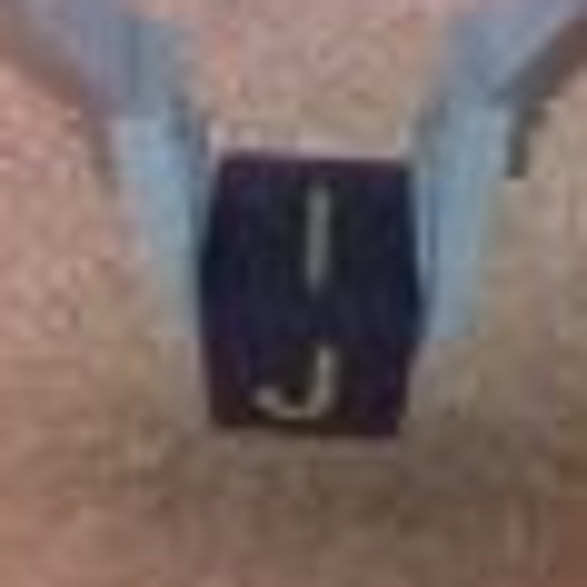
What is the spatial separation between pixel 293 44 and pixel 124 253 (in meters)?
0.090

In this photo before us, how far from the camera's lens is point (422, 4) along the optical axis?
0.325 metres

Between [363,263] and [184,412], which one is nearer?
[363,263]

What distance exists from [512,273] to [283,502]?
3.33 inches

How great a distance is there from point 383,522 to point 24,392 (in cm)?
8.8

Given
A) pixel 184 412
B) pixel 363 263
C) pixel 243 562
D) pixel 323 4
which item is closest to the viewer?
pixel 363 263

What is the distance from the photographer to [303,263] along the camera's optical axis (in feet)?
0.575

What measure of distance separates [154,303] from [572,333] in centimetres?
10.3

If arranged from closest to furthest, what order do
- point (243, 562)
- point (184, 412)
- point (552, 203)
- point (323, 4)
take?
1. point (243, 562)
2. point (184, 412)
3. point (552, 203)
4. point (323, 4)

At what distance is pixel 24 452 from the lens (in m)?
0.237

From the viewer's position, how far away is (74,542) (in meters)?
0.224

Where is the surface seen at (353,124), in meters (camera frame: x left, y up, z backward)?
(-0.017, 0.048, -0.295)

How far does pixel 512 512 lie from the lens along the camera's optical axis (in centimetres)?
22.6

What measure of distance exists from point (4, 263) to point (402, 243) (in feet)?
0.418

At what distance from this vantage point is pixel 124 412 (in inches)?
9.54

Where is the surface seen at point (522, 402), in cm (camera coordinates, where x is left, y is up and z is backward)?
(-5.3, -2.6, -24.1)

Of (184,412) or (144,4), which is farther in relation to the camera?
(144,4)

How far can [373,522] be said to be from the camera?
0.225 metres

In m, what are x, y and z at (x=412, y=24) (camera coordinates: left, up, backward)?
(-0.037, 0.083, -0.319)

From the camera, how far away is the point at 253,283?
17.3 centimetres

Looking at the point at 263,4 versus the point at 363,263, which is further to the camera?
the point at 263,4

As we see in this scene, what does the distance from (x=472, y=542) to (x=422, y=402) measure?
35 millimetres

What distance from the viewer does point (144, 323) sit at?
0.842 feet
